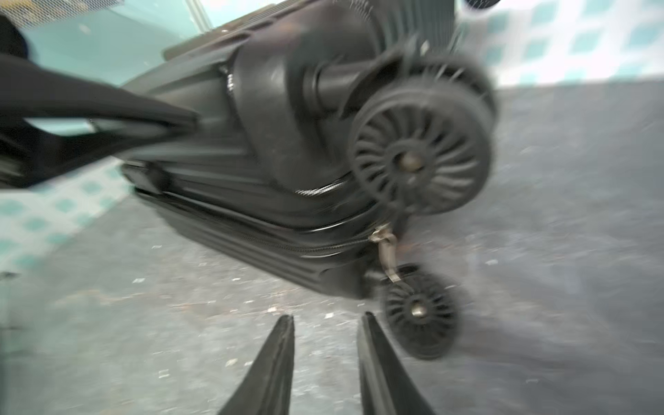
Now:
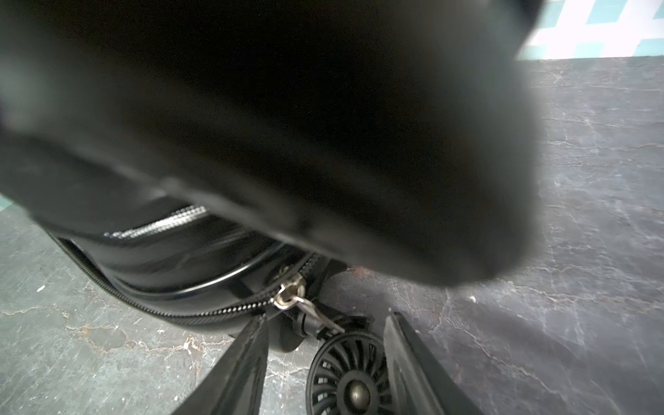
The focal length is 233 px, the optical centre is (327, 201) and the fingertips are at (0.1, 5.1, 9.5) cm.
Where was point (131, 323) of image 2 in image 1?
[223, 298]
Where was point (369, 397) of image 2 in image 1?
[427, 310]
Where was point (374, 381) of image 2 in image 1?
[427, 302]
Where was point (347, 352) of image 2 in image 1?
[409, 284]
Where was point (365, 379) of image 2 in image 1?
[421, 301]
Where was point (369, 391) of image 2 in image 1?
[425, 308]
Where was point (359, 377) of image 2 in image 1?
[417, 300]
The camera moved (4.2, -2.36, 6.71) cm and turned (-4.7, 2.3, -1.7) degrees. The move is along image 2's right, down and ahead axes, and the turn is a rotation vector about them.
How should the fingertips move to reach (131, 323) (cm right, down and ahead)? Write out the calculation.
Same point in image 1: (223, 298)
Lens distortion: small
Without the rotation = (223, 298) rotated by (4.7, -2.3, 1.7) degrees = (212, 275)
Disparity in x = 212 − 131 = 81 px
Pixels from centre = 212 − 327 = -115 px
Depth = (focal length × move right − pixels from centre × move ahead) ÷ disparity = (233 × 4.2 − (-115) × 6.71) ÷ 81 = (978.6 − (-771.65)) ÷ 81 = 1750.25 ÷ 81 = 21.6 cm
Right of the camera ≈ -18.2 cm
Down from the camera ≈ 10.6 cm
Offset = (right, down, depth) − fingertips = (-18.2, 10.6, 21.6) − (0.1, 5.1, 9.5) = (-18.3, 5.5, 12.1) cm
Would closing now pinch that exact spot? no
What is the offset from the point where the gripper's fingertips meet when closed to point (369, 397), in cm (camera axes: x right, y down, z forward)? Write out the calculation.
Same point in image 1: (427, 310)
Lens distortion: small
Without the rotation = (427, 310) rotated by (4.7, -2.3, 1.7) degrees = (410, 289)
Disparity in y = 289 − 397 = -108 px
Pixels from centre = 289 − 201 = 88 px
Depth = (focal length × move down − pixels from centre × move ahead) ÷ disparity = (233 × (-2.36) − 88 × 6.71) ÷ (-108) = (-549.88 − 590.48) ÷ (-108) = -1140.36 ÷ (-108) = 10.6 cm
Right of the camera ≈ 1.9 cm
Down from the camera ≈ 8.3 cm
Offset = (right, down, depth) − fingertips = (1.9, 8.3, 10.6) − (0.1, 5.1, 9.5) = (1.8, 3.2, 1.1) cm
Would closing now pinch that exact spot? no
